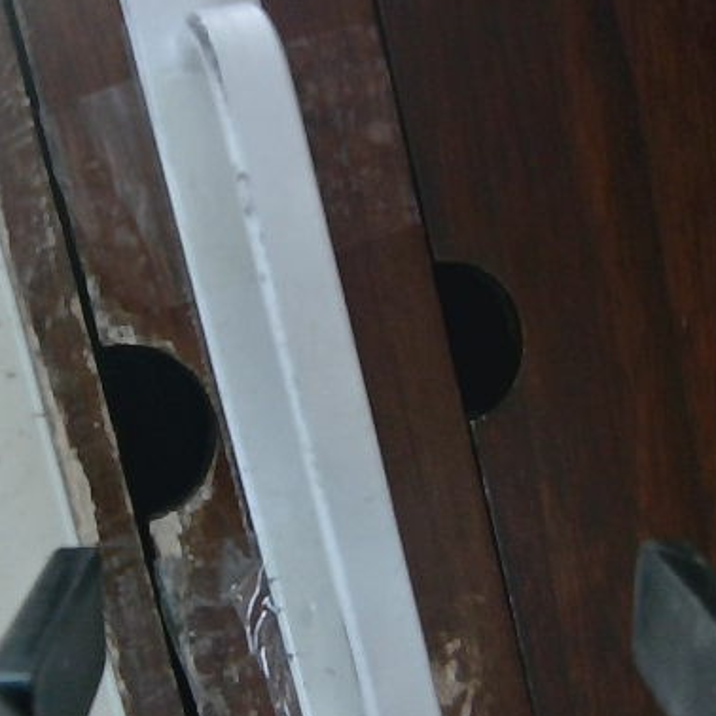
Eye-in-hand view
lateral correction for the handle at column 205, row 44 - Left.
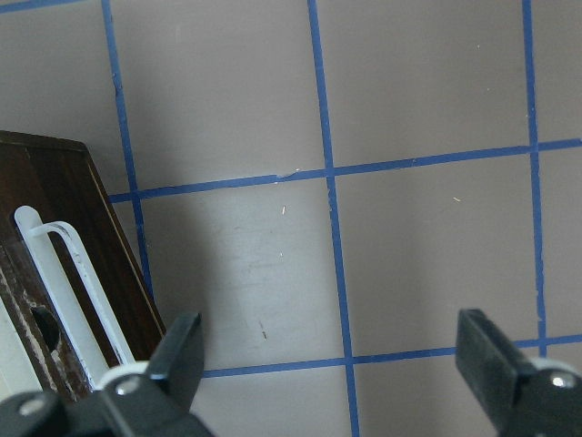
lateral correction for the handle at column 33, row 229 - Left.
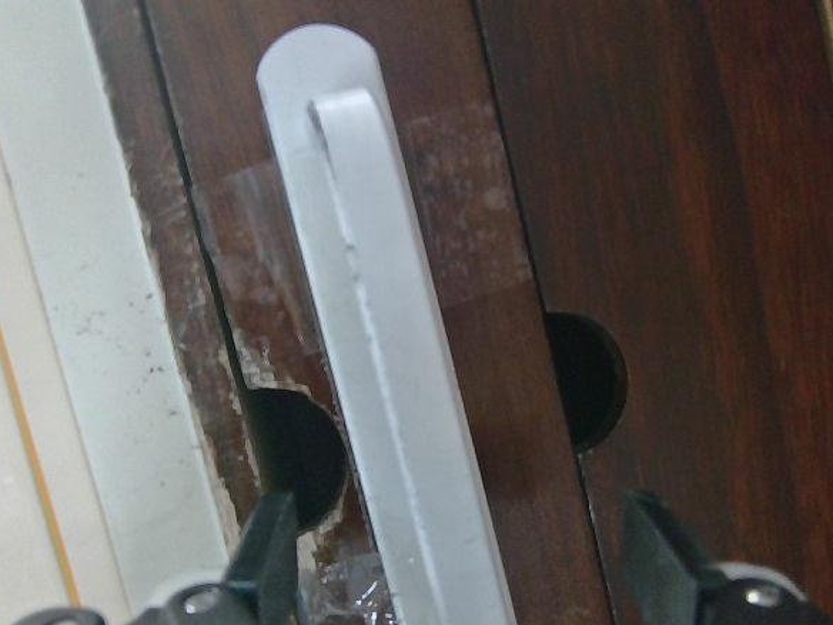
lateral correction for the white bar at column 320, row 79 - Left.
